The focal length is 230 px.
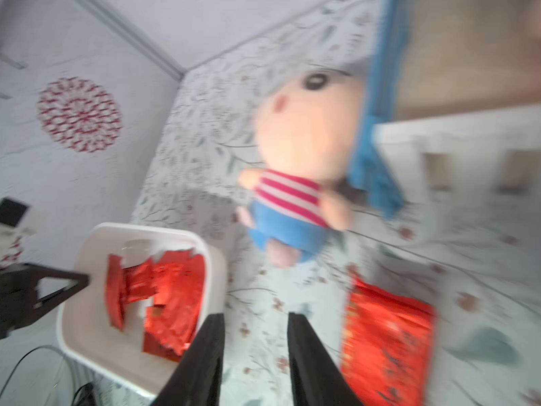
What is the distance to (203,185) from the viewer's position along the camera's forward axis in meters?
0.409

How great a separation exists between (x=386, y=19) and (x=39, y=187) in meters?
0.735

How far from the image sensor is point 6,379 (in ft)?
1.673

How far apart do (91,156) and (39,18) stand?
0.298m

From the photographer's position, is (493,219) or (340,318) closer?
(493,219)

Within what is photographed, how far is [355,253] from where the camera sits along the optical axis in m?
0.219

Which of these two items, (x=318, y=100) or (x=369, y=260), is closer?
(x=318, y=100)

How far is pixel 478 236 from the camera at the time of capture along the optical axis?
6.81 inches

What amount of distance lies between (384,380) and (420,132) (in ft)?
0.495

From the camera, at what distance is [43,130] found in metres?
0.501

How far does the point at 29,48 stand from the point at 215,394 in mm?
757

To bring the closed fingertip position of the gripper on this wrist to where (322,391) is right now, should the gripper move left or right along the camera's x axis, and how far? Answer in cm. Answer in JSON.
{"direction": "right", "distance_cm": 2.0}

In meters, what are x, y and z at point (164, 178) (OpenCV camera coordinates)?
(-0.253, -0.054, 0.522)

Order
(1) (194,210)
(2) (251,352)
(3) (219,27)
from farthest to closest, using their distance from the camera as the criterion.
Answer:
(3) (219,27) → (1) (194,210) → (2) (251,352)

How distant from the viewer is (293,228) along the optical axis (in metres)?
0.195

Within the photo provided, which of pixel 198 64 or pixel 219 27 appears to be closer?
pixel 219 27

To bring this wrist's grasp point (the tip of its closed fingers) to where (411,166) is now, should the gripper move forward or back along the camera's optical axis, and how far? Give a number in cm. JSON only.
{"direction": "forward", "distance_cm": 4.7}

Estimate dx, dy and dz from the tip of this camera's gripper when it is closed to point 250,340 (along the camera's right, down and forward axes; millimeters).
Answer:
(-18, 96, 163)

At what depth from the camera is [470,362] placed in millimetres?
157

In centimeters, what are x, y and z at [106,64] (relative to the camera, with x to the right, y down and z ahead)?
(-44.4, -34.6, 57.3)

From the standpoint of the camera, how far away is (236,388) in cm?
25.1

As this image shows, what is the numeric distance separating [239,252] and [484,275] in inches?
9.32

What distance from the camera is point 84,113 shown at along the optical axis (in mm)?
554

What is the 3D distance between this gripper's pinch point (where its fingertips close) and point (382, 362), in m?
0.119

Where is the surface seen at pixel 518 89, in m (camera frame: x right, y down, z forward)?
(0.129, -0.056, 0.127)

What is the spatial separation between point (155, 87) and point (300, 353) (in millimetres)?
793

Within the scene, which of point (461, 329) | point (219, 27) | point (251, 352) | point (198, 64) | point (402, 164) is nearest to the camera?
point (402, 164)
